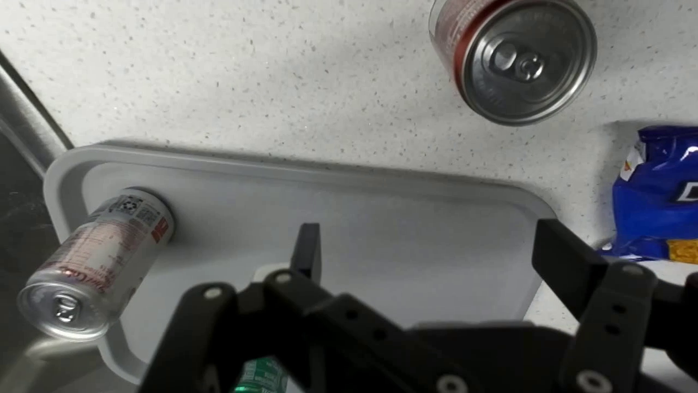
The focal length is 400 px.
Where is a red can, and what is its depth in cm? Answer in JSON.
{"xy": [523, 60], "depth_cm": 16.5}
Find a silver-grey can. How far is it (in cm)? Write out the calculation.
Pixel: (108, 256)
Edges: (68, 237), (133, 294)
Span in the image = √((133 − 68)² + (294 − 237)²) = 86 px
Actual span ≈ 5.6 cm
Depth = focal length × actual span / span in the image = 400 × 5.6 / 86 = 26.0 cm
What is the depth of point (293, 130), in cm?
29.9
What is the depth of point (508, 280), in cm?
36.9
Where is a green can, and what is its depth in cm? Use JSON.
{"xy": [263, 374], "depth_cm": 31.7}
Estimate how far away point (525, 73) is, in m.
0.168
